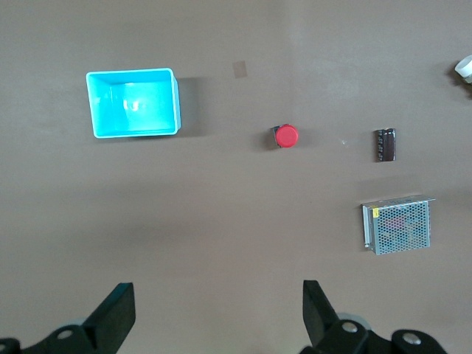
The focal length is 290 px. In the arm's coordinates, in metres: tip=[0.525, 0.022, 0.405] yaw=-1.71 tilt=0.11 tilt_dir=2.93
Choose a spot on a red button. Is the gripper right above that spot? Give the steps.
Red button: pixel (287, 133)
Going straight down, the gripper lands at: (234, 170)
Gap right in the image ≈ 0.094 m
Gap up in the image ≈ 0.074 m
Image right, in the arm's axes = (cos(yaw), sin(yaw)) = (cos(-1.71), sin(-1.71)) = (-0.139, -0.990)
Image up, in the arm's axes = (-sin(yaw), cos(yaw)) = (0.990, -0.139)
Move = gap right × image right + gap up × image up = 0.094 × (-0.139, -0.990) + 0.074 × (0.990, -0.139) = (0.060, -0.103) m
Target = tip + move = (0.525, 0.022) + (0.060, -0.103) = (0.585, -0.081) m
Length of the move = √(0.060² + (-0.103)²) = 0.119 m
Lined up (within 0.02 m)? 0.119 ≥ 0.02, so no
